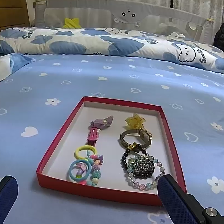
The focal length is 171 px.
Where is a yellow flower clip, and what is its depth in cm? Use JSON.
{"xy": [136, 121], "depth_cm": 35.6}
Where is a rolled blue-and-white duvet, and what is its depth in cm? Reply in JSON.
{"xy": [113, 45], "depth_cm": 94.9}
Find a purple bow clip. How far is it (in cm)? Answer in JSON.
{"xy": [103, 122], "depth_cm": 35.8}
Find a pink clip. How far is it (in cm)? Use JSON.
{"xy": [93, 135], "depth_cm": 32.7}
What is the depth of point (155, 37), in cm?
112.7
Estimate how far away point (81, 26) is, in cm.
148.3
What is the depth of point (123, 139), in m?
0.321
